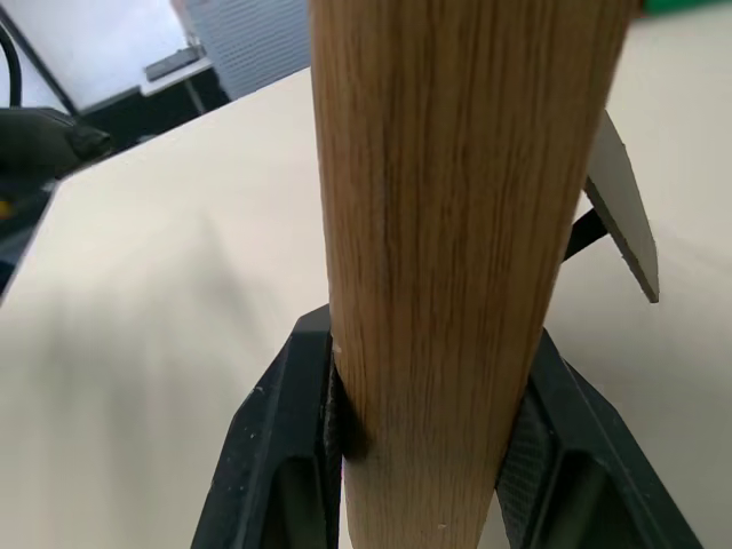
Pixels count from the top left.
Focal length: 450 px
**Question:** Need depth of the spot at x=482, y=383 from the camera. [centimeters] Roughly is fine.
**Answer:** ~6 centimeters

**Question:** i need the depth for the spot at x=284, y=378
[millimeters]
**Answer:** ~65 millimeters

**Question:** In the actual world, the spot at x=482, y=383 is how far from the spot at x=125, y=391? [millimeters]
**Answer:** ~226 millimeters

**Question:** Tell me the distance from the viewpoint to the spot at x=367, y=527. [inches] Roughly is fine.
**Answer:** ~3 inches

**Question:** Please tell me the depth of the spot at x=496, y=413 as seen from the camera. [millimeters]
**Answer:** ~65 millimeters

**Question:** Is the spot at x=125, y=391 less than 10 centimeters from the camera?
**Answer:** no

